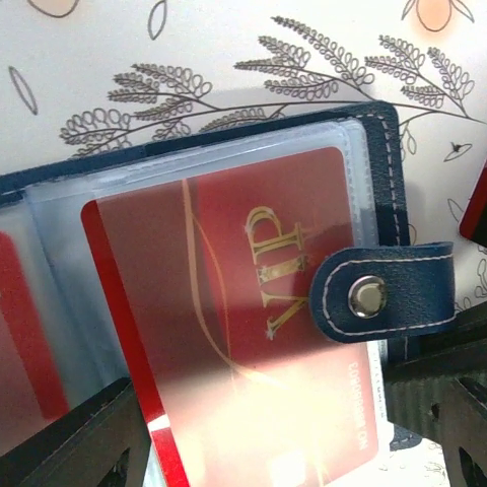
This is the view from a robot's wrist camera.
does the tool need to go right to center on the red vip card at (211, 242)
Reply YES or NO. NO
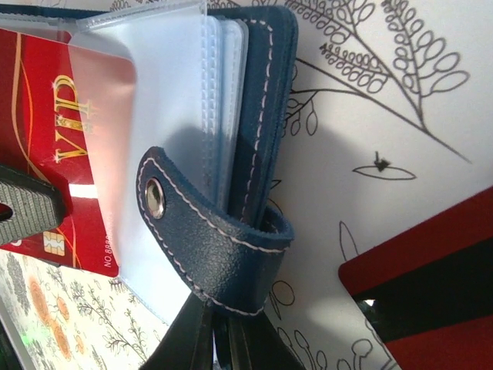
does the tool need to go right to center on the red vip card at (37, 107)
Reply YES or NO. NO
